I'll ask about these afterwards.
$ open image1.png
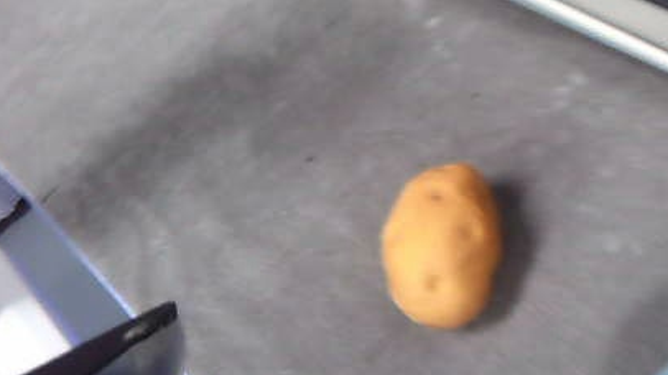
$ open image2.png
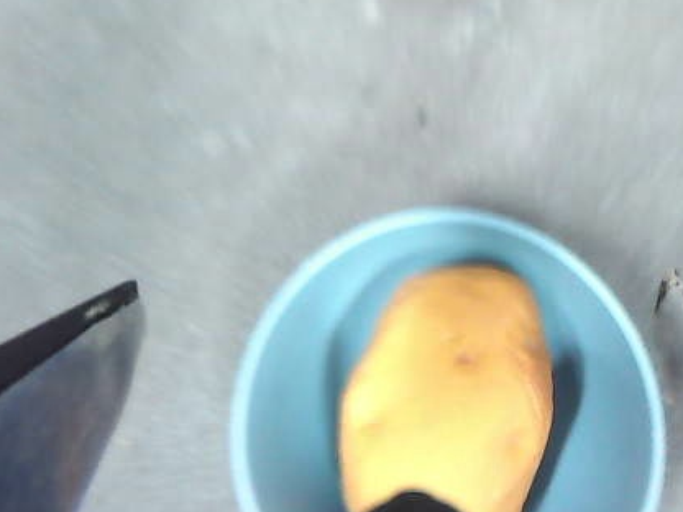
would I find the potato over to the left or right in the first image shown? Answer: Right.
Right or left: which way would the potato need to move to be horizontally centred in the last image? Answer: Left.
